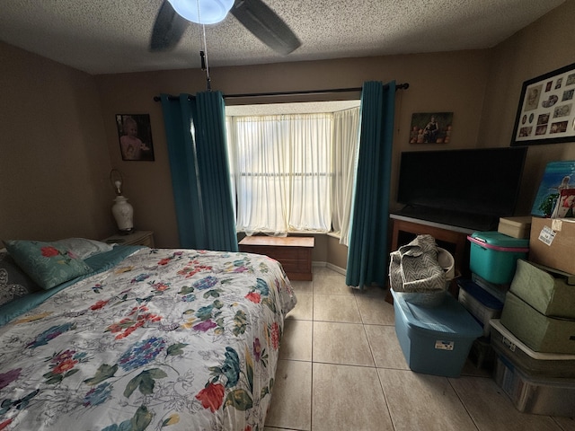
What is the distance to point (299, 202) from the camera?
9.45ft

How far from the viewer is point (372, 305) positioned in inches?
86.8

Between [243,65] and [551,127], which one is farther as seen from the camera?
[243,65]

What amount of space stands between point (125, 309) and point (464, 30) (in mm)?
3056

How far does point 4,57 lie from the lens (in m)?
1.76

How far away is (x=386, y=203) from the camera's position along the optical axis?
89.1 inches

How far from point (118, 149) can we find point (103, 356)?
2621 millimetres

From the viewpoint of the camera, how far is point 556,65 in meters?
1.48

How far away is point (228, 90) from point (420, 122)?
204cm

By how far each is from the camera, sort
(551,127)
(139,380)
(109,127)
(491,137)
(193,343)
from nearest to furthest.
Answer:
1. (139,380)
2. (193,343)
3. (551,127)
4. (491,137)
5. (109,127)

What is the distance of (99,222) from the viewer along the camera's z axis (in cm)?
256

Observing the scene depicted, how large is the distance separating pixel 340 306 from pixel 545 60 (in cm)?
247

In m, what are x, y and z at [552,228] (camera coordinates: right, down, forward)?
(1.41, 0.07, 1.17)

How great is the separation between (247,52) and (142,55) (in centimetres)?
101

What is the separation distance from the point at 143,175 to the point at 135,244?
86 centimetres

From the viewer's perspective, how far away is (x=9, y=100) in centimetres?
180

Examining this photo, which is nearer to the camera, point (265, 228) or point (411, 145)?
point (411, 145)

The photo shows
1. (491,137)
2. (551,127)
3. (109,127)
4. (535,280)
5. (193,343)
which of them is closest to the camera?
(193,343)

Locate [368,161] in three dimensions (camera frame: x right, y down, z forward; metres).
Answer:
(0.81, -0.54, 2.18)

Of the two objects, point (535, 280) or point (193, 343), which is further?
point (535, 280)

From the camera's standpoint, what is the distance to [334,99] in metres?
2.25

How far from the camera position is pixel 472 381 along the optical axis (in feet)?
4.66

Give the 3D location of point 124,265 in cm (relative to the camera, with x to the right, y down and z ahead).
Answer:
(-126, 39, 169)
